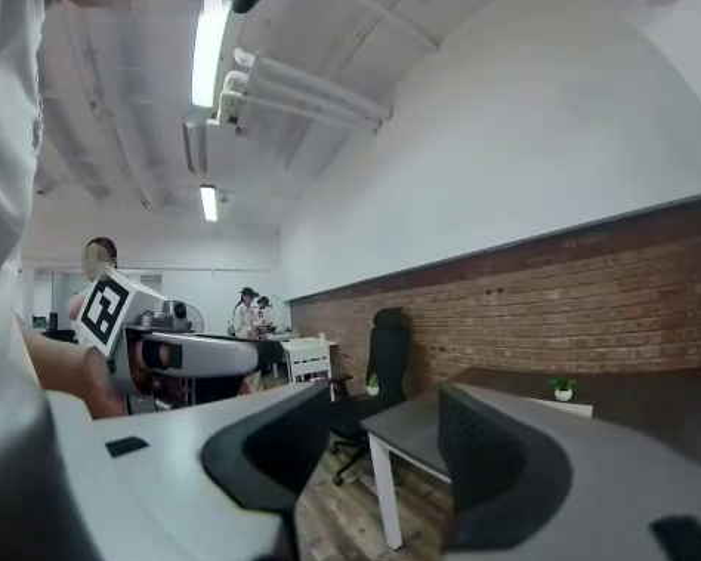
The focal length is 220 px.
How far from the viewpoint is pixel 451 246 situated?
1.20 m

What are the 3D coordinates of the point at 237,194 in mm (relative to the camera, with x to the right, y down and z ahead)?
(-1983, -1459, 3570)

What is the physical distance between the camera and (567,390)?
52.7 cm

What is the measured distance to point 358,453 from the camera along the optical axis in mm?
1366

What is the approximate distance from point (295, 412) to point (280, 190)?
398.9 cm

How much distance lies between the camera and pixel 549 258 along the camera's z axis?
2.695ft

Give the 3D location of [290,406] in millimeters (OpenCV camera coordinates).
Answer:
(-22, 45, 74)

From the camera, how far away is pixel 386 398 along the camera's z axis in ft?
4.44

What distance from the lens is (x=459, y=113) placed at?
1.08 metres

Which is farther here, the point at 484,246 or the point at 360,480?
the point at 360,480

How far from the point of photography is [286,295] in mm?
4610

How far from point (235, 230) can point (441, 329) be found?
15.664 ft

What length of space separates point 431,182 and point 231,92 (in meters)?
1.62

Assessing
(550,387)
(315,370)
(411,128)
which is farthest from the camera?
(315,370)

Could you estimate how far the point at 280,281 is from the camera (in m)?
4.99

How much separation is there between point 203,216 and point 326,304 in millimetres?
3469

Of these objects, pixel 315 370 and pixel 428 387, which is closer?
pixel 428 387

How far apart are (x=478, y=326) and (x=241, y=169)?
284.6 centimetres

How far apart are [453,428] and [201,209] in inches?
211.03

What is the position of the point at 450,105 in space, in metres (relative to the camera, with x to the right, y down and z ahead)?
(0.620, -1.153, 1.131)

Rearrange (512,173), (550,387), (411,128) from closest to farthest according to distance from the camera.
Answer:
1. (550,387)
2. (512,173)
3. (411,128)

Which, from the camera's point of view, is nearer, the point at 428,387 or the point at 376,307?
the point at 428,387

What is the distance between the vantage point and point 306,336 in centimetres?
393.2
